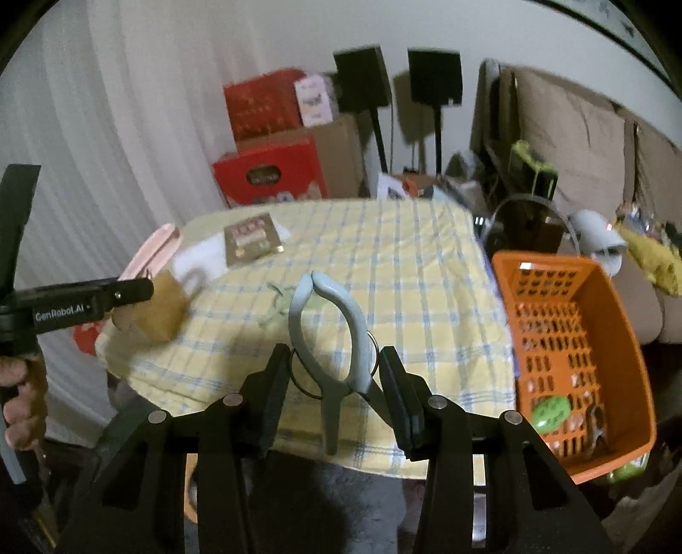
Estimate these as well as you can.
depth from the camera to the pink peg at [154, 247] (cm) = 19
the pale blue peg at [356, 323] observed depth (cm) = 12
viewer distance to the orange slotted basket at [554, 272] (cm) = 32
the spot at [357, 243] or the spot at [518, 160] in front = spot at [357, 243]
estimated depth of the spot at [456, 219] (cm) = 37
